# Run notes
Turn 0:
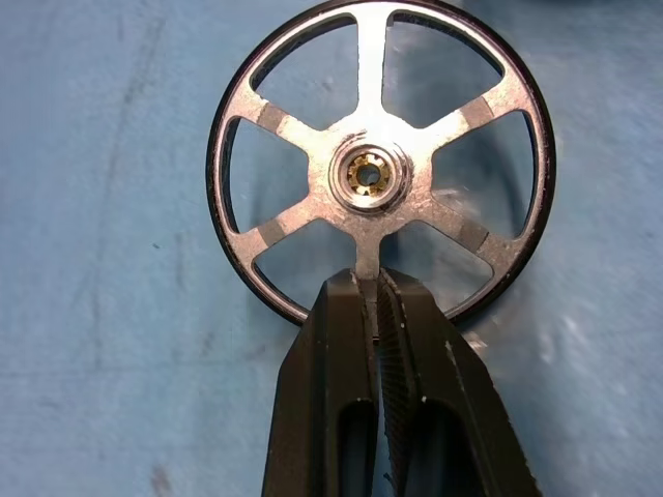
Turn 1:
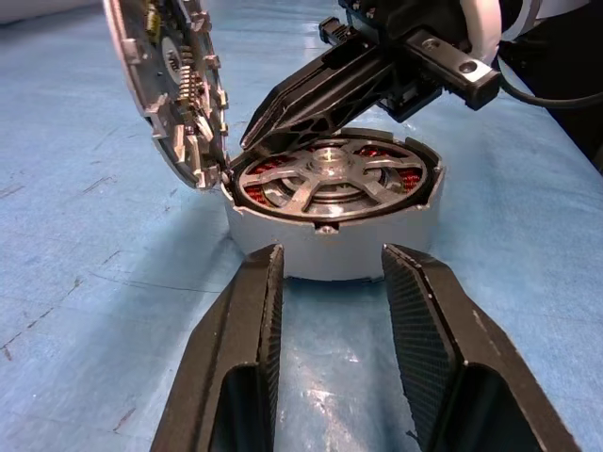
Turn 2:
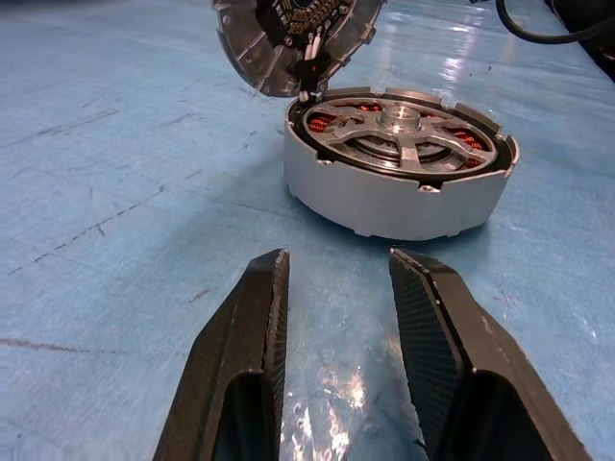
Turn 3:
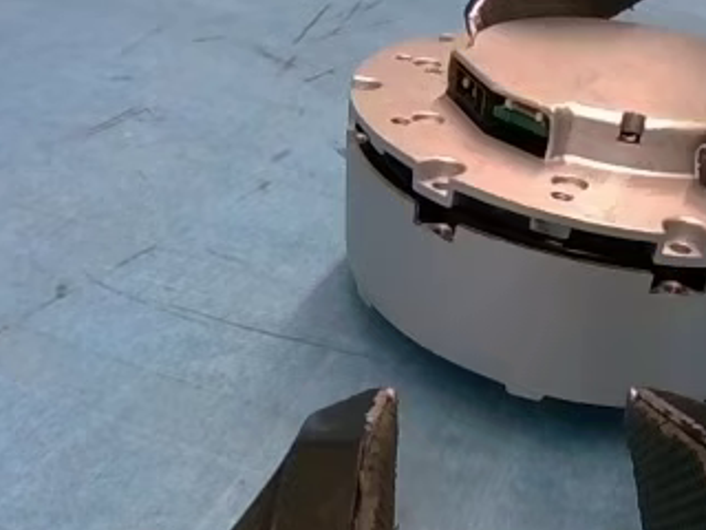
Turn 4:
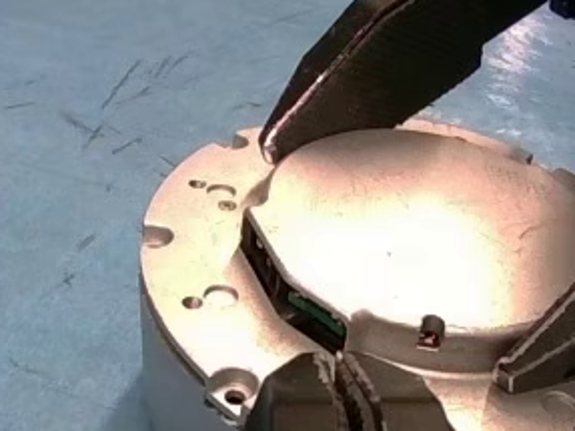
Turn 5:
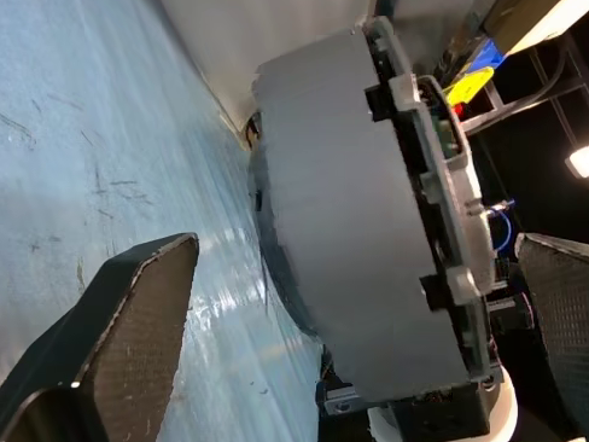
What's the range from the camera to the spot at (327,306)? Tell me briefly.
Approximately 9.0 cm.
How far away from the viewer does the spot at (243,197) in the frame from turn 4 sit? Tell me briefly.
Its depth is about 14.3 cm.
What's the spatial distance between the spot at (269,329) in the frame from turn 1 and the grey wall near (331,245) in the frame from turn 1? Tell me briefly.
About 5.6 cm.
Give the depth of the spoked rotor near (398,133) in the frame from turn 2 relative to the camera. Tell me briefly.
Roughly 14.7 cm from the viewpoint.
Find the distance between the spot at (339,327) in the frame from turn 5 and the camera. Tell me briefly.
9.1 cm.
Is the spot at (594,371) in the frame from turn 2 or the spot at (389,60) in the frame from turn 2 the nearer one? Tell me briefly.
The spot at (594,371) in the frame from turn 2 is nearer.
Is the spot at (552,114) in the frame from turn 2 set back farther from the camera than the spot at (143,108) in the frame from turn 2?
yes
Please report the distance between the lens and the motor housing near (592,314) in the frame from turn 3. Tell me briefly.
Estimated at 11.6 cm.
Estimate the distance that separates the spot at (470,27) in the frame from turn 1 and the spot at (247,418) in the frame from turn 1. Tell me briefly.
Straight line: 15.9 cm.
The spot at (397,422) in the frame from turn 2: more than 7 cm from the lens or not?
yes
